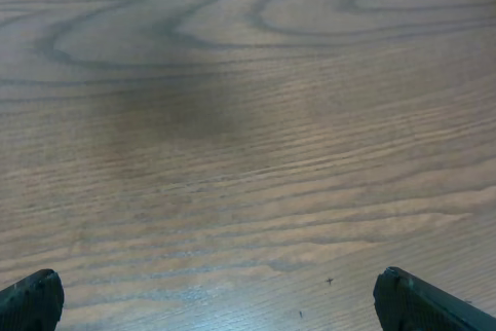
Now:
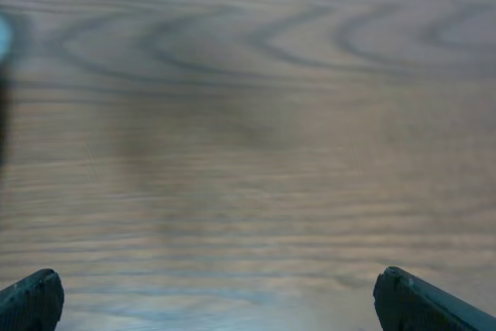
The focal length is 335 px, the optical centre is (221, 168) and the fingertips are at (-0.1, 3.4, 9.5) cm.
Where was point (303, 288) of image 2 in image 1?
[236, 279]
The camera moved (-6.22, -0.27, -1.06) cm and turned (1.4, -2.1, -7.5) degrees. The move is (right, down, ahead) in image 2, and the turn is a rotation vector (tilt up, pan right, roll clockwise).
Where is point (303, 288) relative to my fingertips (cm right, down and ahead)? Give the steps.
Same point in image 1: (236, 279)
Lens distortion: small
With the camera's turn undone = (236, 279) rotated by (-1.4, 2.1, 7.5) degrees = (233, 290)
Shift in x = 233 − 303 = -70 px
Pixels from centre = 233 − 221 = 12 px
Depth = (focal length × move right − pixels from centre × move ahead) / shift = (335 × (-6.22) − 12 × (-1.06)) / (-70) = (-2083.7 − (-12.72)) / (-70) = -2070.98 / (-70) = 29.6 cm
Right of the camera = (x − centre x) × depth / focal length = (303 − 221) × 29.6 / 335 = 7.2 cm
Down from the camera = (y − centre y) × depth / focal length = (288 − 168) × 29.6 / 335 = 10.6 cm
From the fingertips = (right, down, depth) − fingertips = (7.2, 10.6, 29.6) − (-0.1, 3.4, 9.5) = (7.3, 7.2, 20.1) cm
Is that point where the fingertips would close? no
